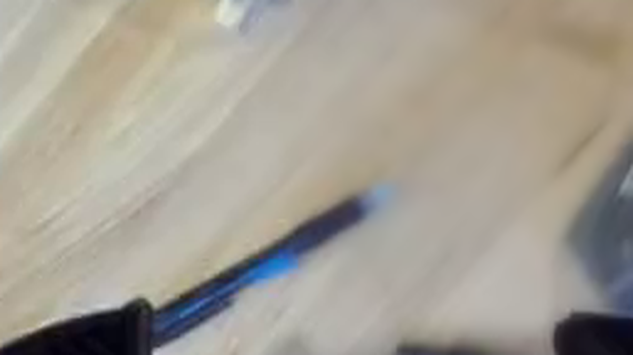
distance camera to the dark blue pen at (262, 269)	411 mm
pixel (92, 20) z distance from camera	480 mm
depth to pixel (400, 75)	438 mm
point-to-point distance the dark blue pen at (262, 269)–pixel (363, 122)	84 mm
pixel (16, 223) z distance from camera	451 mm
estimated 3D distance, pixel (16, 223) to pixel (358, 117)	182 mm
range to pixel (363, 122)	433 mm
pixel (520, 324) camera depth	393 mm
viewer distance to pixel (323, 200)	425 mm
